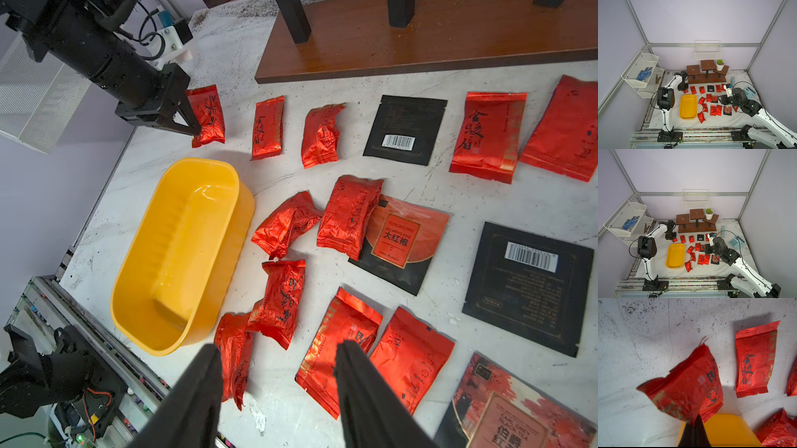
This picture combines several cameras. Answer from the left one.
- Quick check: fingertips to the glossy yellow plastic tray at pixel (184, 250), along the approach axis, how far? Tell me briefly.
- I'd say 300 mm.
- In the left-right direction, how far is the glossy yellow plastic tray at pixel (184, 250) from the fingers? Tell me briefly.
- Best guess: 154 mm to the left.
